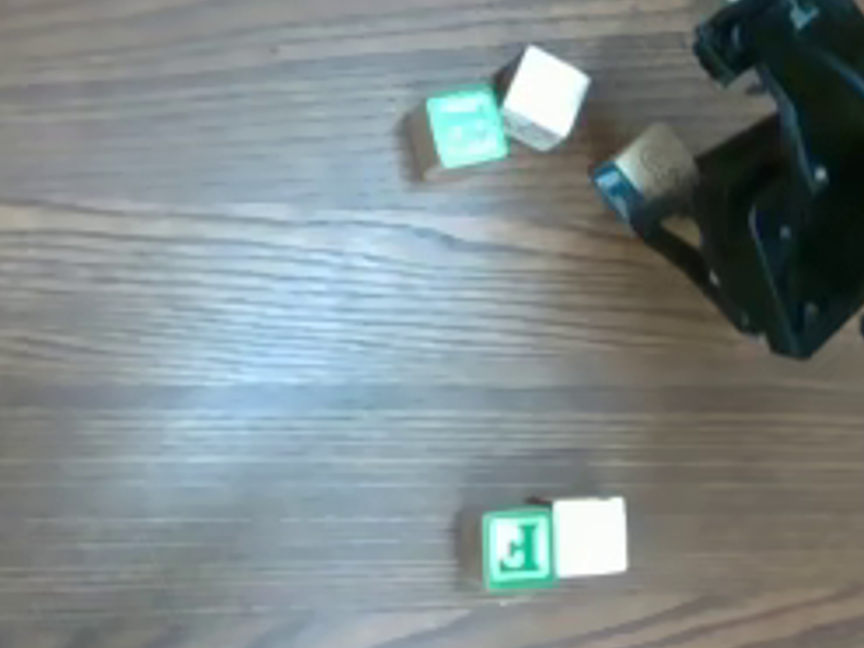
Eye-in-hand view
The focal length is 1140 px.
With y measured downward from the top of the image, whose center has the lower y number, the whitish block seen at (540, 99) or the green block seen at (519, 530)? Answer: the whitish block
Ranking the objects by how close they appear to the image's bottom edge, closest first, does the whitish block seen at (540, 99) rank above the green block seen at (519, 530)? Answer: no
